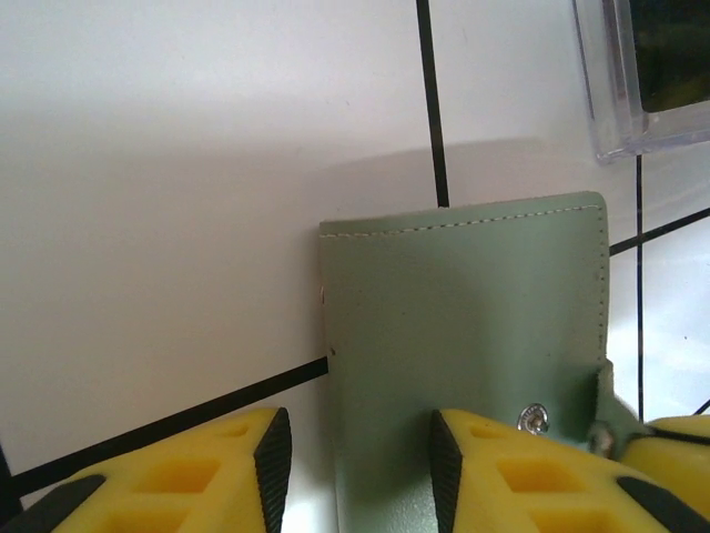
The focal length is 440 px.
What vertical correction in the tool frame aligns the tool tip with the green cover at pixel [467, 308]? -> The green cover is 0.023 metres up.
How much farther forward along the gripper's axis is the green cover than the fingertips? -> Around 0.011 metres forward.
How far should the hand move laterally to line up with the green cover? -> About 0.023 metres right.
